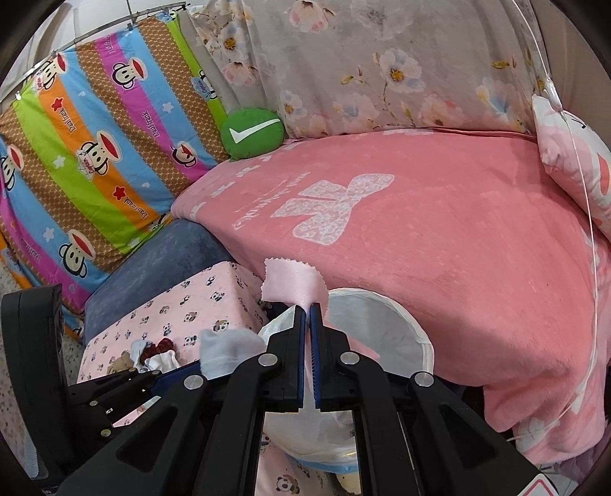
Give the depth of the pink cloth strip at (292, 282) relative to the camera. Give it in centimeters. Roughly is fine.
13 cm

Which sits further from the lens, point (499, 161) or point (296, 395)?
Point (499, 161)

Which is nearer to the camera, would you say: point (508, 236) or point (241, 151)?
Point (508, 236)

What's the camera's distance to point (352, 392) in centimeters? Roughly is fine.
7 cm

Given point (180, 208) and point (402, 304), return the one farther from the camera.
Point (180, 208)

